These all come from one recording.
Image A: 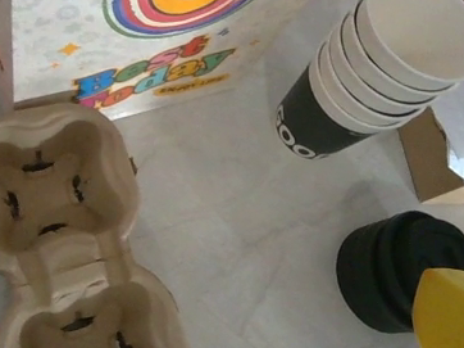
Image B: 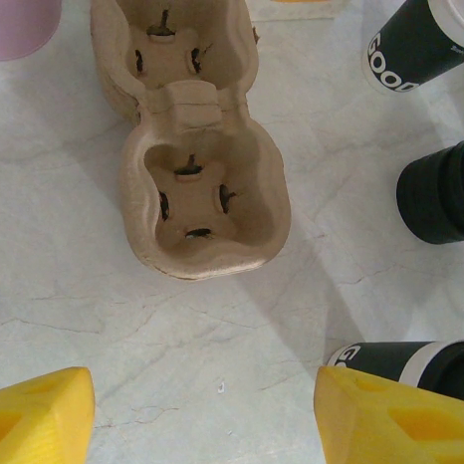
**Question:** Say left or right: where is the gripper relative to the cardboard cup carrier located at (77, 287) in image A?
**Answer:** right

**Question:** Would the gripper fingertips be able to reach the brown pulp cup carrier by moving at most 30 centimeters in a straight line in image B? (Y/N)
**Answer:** Y

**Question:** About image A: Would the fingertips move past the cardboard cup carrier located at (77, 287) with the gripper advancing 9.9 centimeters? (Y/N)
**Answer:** N

